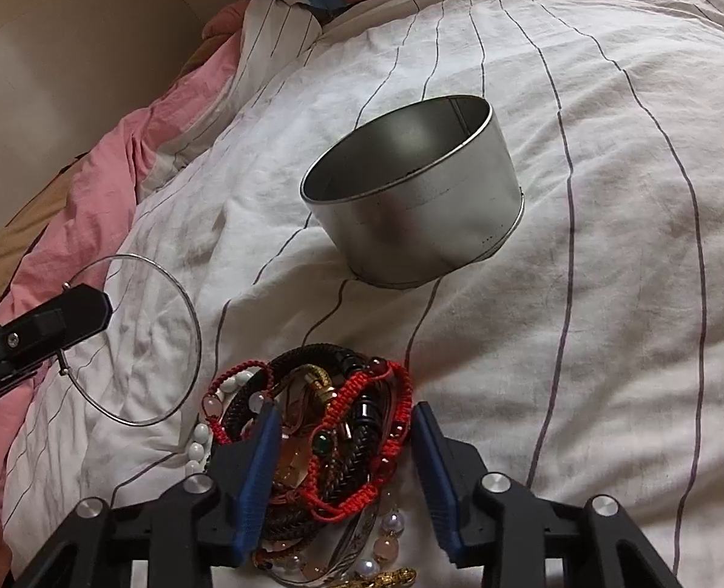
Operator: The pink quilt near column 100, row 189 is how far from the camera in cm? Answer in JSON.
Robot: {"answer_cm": 38}
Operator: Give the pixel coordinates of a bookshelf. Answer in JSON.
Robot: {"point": null}
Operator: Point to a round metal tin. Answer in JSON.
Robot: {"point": [421, 201]}
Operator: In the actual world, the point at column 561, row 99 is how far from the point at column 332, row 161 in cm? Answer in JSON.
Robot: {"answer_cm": 15}
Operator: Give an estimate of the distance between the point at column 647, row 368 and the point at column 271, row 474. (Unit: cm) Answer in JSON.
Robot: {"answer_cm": 12}
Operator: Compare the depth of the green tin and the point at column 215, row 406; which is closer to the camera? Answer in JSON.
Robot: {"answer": null}
